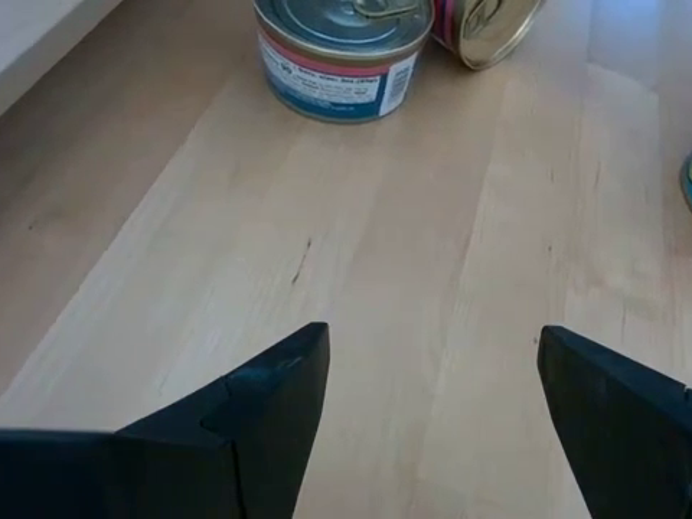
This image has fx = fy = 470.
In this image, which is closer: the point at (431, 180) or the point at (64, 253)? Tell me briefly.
The point at (64, 253), it seems.
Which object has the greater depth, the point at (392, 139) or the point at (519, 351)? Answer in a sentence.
I'd go with the point at (392, 139).
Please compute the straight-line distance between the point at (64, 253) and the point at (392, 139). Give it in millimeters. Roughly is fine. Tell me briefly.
Just about 146mm.
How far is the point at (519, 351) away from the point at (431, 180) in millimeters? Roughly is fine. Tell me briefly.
approx 86mm
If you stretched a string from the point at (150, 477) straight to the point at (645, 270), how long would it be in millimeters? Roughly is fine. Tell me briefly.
approx 220mm
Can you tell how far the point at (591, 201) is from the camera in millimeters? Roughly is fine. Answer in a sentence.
I'd say 217mm.
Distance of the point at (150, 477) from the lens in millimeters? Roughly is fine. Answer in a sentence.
It's roughly 43mm from the lens.
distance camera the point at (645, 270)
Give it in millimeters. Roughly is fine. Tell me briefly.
Approximately 200mm.
